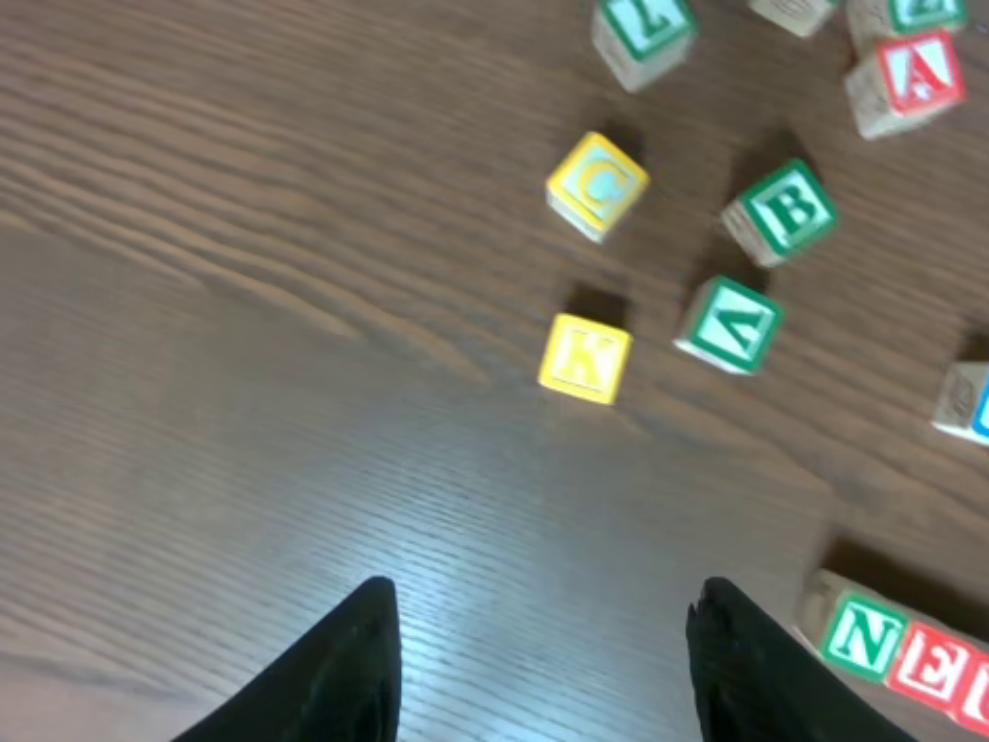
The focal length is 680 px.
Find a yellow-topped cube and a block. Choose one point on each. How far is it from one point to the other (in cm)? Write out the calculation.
Yellow-topped cube: at (588, 345), depth: about 27.3 cm
Block: at (599, 180), depth: about 27.2 cm
Difference across the image: about 6.6 cm
Depth difference = 27.3 - 27.2 = 0.1 cm
Straight-line distance = sqrt(difference across the image^2 + depth difference^2) = sqrt(6.6^2 + 0.1^2) = 6.6 cm
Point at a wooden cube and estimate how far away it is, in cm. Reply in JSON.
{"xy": [904, 84], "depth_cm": 26.8}
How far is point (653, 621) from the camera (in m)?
0.30
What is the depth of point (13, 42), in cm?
30.7
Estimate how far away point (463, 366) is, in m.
0.30
